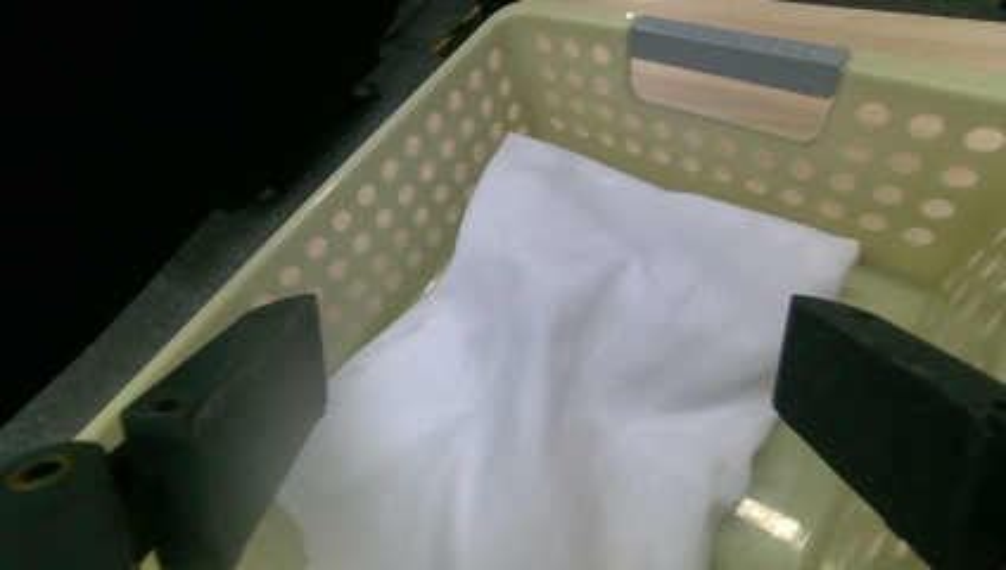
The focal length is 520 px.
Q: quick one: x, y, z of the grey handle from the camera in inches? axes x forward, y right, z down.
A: (6.9, 4.0, -3.0)
